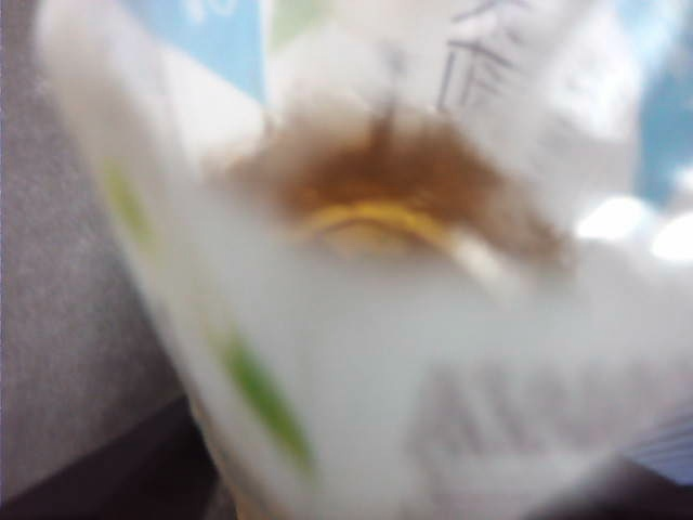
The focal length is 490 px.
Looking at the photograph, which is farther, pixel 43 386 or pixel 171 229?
pixel 171 229

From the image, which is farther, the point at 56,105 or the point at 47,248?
the point at 56,105

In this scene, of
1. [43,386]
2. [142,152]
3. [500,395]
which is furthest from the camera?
[142,152]

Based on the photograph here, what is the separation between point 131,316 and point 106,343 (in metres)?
0.01

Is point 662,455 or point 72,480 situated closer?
point 72,480

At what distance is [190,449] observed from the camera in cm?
9.9

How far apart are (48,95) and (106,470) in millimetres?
247

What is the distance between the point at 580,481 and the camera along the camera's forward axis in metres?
0.08

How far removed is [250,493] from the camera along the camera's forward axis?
4.27 inches

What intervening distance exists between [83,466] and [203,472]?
0.102 feet

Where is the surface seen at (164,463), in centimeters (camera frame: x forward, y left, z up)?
(8.9, 3.4, -3.7)

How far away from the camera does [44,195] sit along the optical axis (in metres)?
0.23

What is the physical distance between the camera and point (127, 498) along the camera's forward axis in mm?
79

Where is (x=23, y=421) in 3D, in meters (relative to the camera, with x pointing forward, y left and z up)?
(0.174, 0.117, -0.057)

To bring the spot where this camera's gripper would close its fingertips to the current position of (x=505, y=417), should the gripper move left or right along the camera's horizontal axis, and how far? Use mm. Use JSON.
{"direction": "right", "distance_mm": 30}

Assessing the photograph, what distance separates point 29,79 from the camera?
0.26m

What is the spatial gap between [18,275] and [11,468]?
7.7 cm

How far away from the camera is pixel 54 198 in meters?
0.23

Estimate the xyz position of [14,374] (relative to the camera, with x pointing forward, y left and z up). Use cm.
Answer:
(18.2, 12.6, -4.2)

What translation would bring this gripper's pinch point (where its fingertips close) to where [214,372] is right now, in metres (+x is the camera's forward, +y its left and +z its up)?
(0.055, 0.051, -0.011)

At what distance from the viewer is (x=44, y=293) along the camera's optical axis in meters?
0.20

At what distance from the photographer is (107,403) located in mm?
182

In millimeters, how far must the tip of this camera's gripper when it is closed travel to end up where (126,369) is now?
111

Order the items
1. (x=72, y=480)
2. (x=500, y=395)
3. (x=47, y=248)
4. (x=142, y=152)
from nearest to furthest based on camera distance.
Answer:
(x=72, y=480) → (x=500, y=395) → (x=47, y=248) → (x=142, y=152)

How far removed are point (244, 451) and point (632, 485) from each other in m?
0.10

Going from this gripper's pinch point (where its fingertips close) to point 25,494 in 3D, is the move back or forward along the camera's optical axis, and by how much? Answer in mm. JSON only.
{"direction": "back", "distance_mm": 53}
